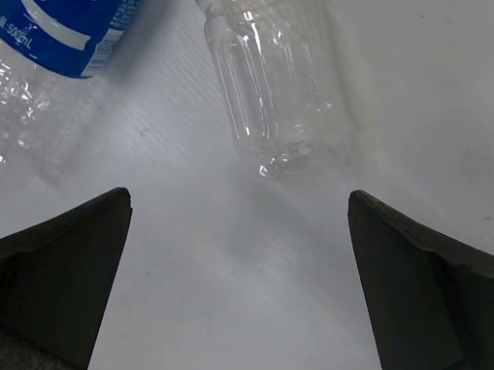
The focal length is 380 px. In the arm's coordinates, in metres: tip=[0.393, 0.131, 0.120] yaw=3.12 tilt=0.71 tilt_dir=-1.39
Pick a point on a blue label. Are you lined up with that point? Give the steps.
Blue label: pixel (67, 3)
Going straight down, the gripper lands at: (271, 151)
Error right in the picture ≈ -0.098 m
Error up in the picture ≈ 0.084 m
Picture right, in the arm's axes = (cos(yaw), sin(yaw)) = (cos(3.12), sin(3.12)) = (-1.000, 0.022)
Picture up, in the arm's axes = (-sin(yaw), cos(yaw)) = (-0.022, -1.000)
Move = error right · picture right + error up · picture up = -0.098 · (-1.000, 0.022) + 0.084 · (-0.022, -1.000) = (0.096, -0.086) m
New position = tip + move = (0.393, 0.131) + (0.096, -0.086) = (0.489, 0.045) m
Distance to move = √(0.096² + (-0.086)²) = 0.129 m
Lined up (within 0.02 m)? 0.129 ≥ 0.02, so no
